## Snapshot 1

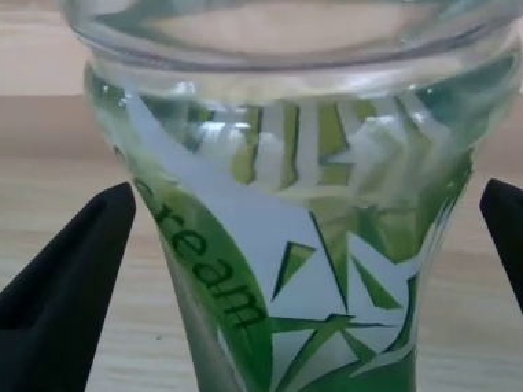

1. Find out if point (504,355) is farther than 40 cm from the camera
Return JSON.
{"result": false}
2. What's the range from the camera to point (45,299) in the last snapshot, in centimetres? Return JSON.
{"result_cm": 8.5}
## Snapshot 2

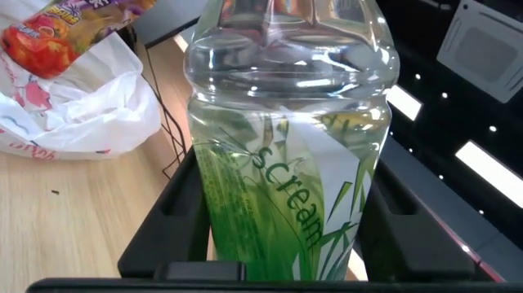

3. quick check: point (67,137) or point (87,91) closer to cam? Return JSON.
{"result": "point (67,137)"}
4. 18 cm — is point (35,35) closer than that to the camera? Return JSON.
{"result": false}
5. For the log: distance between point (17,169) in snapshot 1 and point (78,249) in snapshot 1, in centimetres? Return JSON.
{"result_cm": 33.4}
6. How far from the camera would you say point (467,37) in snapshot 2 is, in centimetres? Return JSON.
{"result_cm": 226.3}
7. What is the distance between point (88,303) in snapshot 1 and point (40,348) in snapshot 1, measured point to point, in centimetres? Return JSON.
{"result_cm": 1.9}
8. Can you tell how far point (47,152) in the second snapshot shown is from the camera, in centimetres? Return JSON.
{"result_cm": 22.9}
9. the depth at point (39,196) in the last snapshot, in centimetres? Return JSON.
{"result_cm": 21.9}
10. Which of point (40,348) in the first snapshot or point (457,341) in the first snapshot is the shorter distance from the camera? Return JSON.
{"result": "point (40,348) in the first snapshot"}
